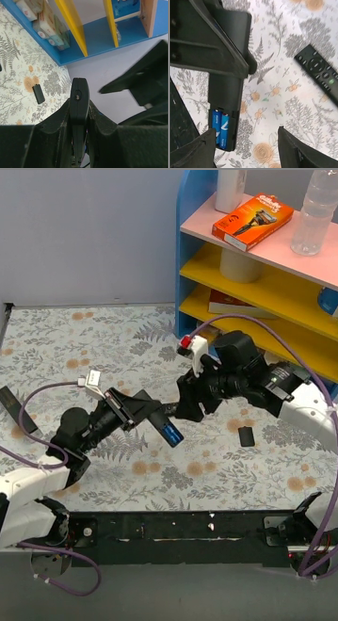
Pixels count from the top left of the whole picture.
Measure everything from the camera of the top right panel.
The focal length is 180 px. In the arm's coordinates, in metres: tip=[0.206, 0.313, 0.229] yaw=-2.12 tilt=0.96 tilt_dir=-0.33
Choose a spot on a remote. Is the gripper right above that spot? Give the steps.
Remote: pixel (226, 85)
Where the gripper would land: (281, 124)
Offset right in the image ~ -0.029 m
Offset up in the image ~ 0.045 m
Image right, in the arm's axes = (cos(yaw), sin(yaw)) = (cos(-2.12), sin(-2.12)) = (-0.522, -0.853)
Image up, in the arm's axes = (-sin(yaw), cos(yaw)) = (0.853, -0.522)
Move = offset right * image right + offset up * image up = -0.029 * (-0.522, -0.853) + 0.045 * (0.853, -0.522) = (0.054, 0.001) m
Target = tip + move = (0.206, 0.313) + (0.054, 0.001) = (0.260, 0.314) m
Length of the move = sqrt(0.054**2 + 0.001**2) = 0.054 m
Lined up (within 0.02 m)? 0.054 >= 0.02, so no
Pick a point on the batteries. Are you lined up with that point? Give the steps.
Batteries: pixel (220, 127)
Where the gripper would land: (281, 124)
Offset right in the image ~ -0.045 m
Offset up in the image ~ 0.002 m
Image right, in the arm's axes = (cos(yaw), sin(yaw)) = (cos(-2.12), sin(-2.12)) = (-0.522, -0.853)
Image up, in the arm's axes = (-sin(yaw), cos(yaw)) = (0.853, -0.522)
Move = offset right * image right + offset up * image up = -0.045 * (-0.522, -0.853) + 0.002 * (0.853, -0.522) = (0.025, 0.037) m
Target = tip + move = (0.206, 0.313) + (0.025, 0.037) = (0.231, 0.350) m
Length of the move = sqrt(0.025**2 + 0.037**2) = 0.045 m
Lined up (within 0.02 m)? 0.045 >= 0.02, so no
